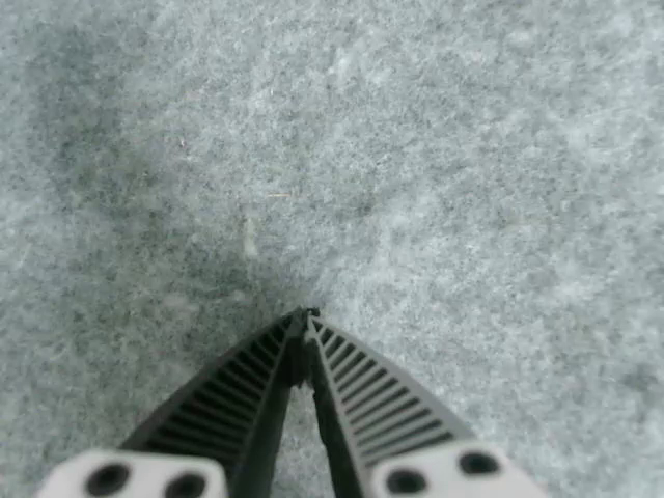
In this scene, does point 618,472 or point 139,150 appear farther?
point 139,150

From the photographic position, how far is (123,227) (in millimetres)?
142

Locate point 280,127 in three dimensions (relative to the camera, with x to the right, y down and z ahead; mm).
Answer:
(-16, -36, 139)

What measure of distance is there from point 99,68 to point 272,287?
0.089 m

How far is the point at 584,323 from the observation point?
12.6 cm

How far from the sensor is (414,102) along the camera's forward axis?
0.136m

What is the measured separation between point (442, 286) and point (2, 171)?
0.140 m

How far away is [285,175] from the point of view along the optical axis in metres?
0.138

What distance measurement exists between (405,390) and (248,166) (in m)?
0.081

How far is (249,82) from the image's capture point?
14.2 cm

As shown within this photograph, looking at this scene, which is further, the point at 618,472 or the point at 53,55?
the point at 53,55

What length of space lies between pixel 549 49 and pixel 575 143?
2.8cm

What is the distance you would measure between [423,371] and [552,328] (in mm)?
37

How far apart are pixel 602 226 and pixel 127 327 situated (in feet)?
0.452

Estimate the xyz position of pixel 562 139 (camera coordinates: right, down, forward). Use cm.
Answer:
(6.4, -3.1, 13.2)

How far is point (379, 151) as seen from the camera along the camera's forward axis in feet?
0.446

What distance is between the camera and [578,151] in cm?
13.1

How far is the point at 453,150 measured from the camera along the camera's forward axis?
0.439 ft

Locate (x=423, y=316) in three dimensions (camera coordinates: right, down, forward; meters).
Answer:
(0.025, 0.019, 0.131)

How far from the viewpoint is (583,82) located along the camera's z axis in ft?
0.434
